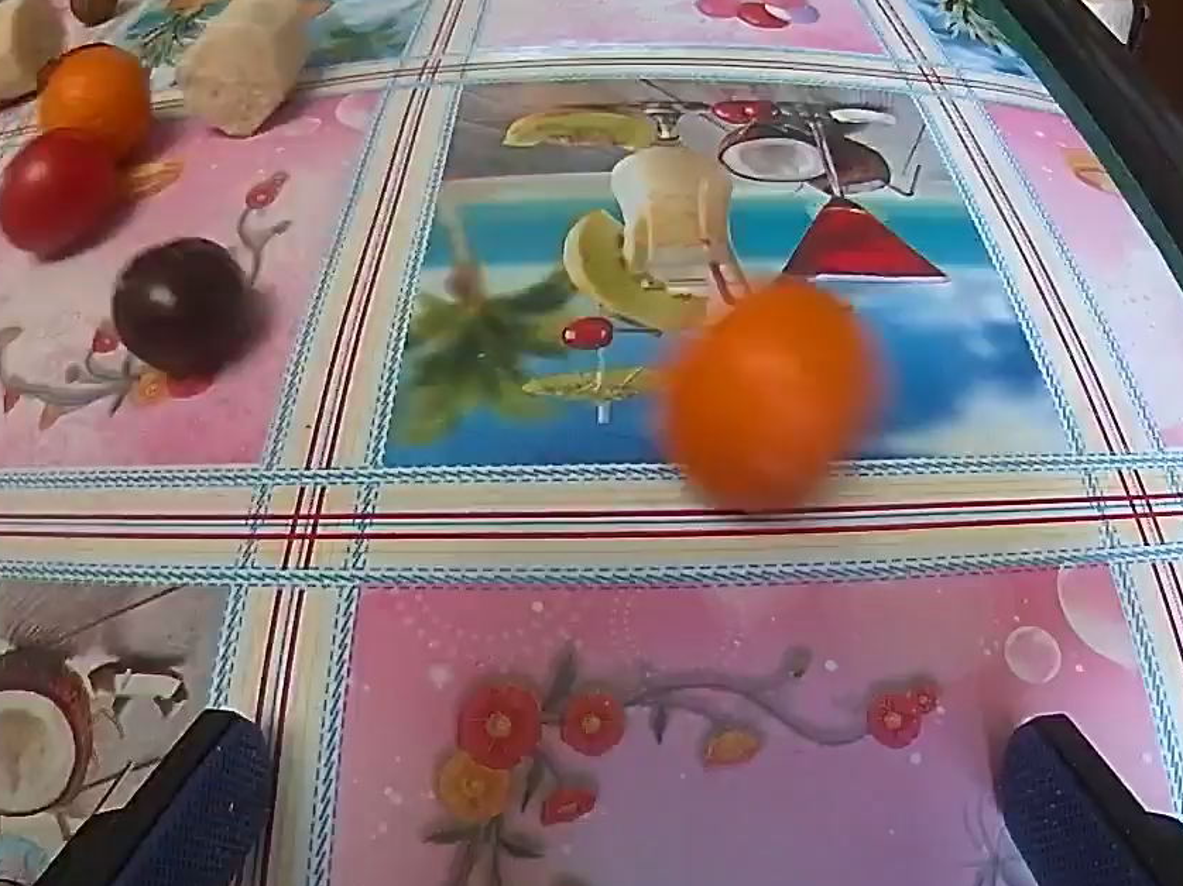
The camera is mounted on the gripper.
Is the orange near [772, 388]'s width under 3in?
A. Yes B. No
A
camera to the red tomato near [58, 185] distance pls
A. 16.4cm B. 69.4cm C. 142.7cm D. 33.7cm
A
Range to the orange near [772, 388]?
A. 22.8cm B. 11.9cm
B
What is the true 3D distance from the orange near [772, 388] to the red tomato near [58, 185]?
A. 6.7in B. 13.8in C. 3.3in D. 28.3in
A
